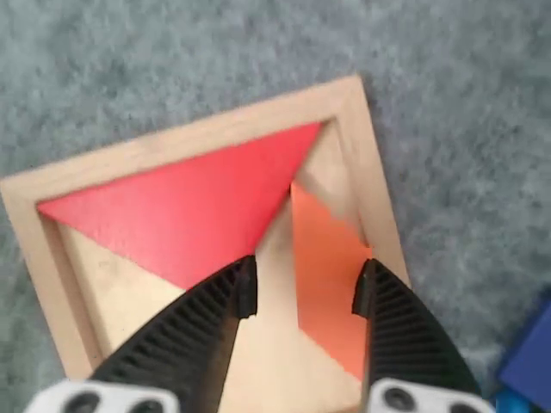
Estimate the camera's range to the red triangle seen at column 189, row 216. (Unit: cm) Its depth is about 13.2 centimetres.
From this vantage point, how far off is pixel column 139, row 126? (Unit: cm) It's 13.5 centimetres away.
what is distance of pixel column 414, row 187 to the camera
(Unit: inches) Approximately 5.1 inches.
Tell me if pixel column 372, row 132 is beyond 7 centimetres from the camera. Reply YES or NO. YES
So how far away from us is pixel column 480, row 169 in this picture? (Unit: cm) It's 12.6 centimetres away.
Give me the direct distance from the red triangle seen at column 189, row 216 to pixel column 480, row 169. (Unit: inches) Roughly 3.8 inches in a straight line.
